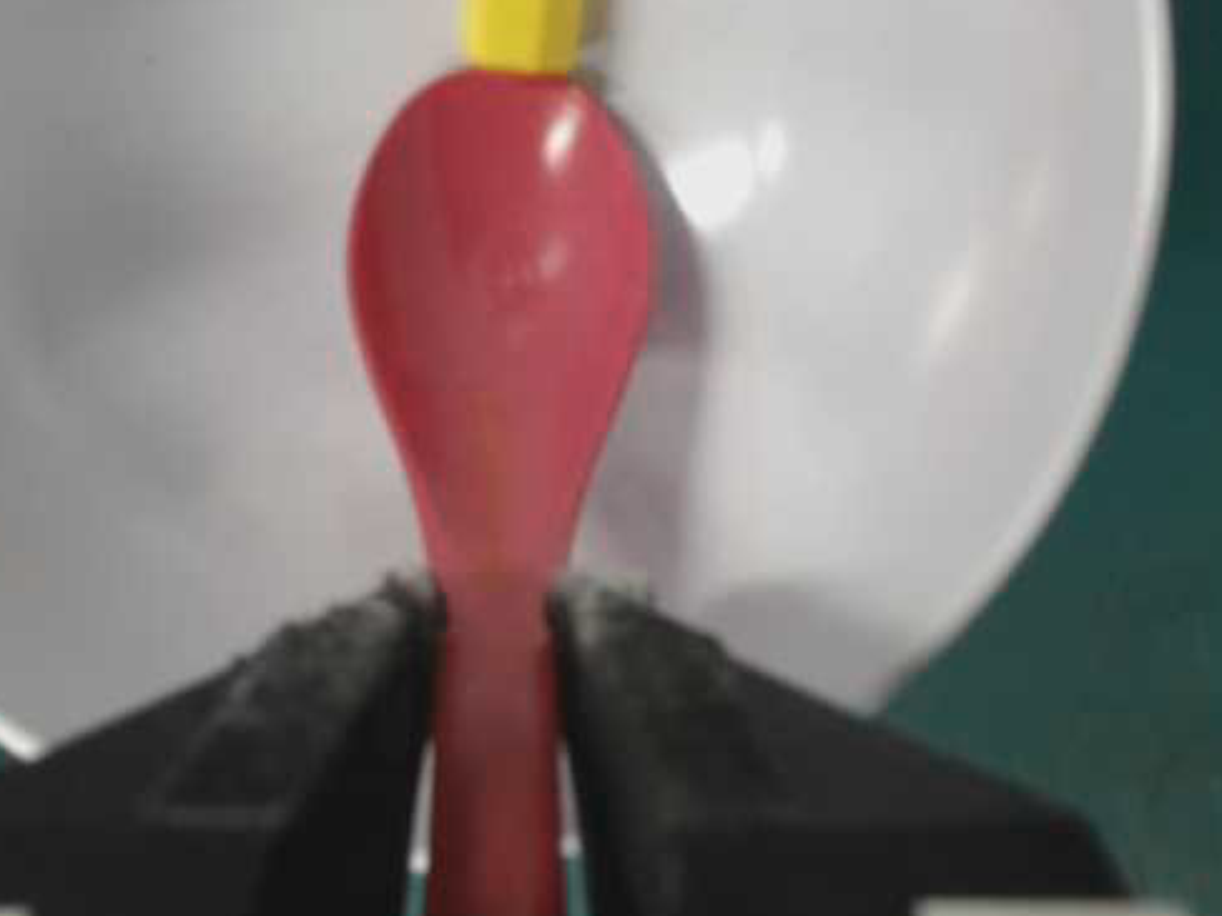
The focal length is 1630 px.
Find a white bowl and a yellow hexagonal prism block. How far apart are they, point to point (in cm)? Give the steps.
White bowl: at (26, 284), depth ≈ 19.0 cm
Yellow hexagonal prism block: at (528, 3), depth ≈ 18.9 cm
Offset across the image ≈ 6.7 cm
Depth offset = 19.0 − 18.9 = 0.1 cm
Distance = √(offset across the image² + depth offset²) = √(6.7² + 0.1²) = 6.7 cm
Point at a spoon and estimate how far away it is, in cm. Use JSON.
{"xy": [495, 412], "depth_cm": 17.8}
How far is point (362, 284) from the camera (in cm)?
18.8
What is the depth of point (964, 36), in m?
0.173
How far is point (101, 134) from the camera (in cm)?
19.7
